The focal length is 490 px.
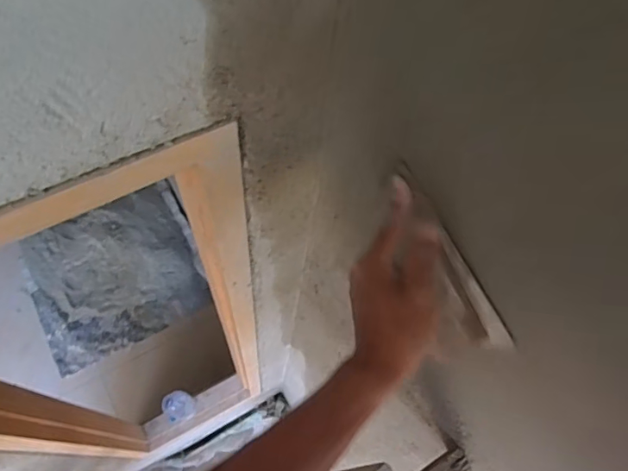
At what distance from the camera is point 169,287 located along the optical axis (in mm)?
2547

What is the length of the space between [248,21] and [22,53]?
0.141m

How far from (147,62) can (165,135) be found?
7.1cm

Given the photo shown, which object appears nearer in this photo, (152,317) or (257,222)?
(257,222)

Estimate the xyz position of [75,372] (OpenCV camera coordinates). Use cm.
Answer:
(-114.9, 65.9, 231.5)

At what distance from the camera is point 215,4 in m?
0.306

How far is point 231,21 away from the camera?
1.062 feet

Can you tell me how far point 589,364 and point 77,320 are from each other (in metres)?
2.511

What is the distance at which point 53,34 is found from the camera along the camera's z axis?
0.264 metres

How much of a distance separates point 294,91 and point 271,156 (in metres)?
0.081

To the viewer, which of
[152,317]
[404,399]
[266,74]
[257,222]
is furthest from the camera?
[152,317]

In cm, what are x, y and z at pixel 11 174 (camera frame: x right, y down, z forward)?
(-20.6, -4.1, 32.5)

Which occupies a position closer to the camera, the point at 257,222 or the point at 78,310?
the point at 257,222

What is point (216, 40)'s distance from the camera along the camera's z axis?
33.1 centimetres

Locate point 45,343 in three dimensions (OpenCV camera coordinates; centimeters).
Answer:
(-135.1, 54.5, 240.8)

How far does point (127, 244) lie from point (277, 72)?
2.306m

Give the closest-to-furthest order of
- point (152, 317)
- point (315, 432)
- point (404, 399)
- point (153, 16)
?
point (153, 16) < point (315, 432) < point (404, 399) < point (152, 317)

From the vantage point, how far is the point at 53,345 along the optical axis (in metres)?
2.371

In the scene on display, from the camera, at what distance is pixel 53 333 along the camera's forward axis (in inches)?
94.92

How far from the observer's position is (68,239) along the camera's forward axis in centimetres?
247.1

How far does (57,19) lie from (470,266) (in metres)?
0.311

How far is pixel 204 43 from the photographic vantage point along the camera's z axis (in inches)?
12.88

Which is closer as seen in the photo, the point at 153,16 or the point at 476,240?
the point at 153,16
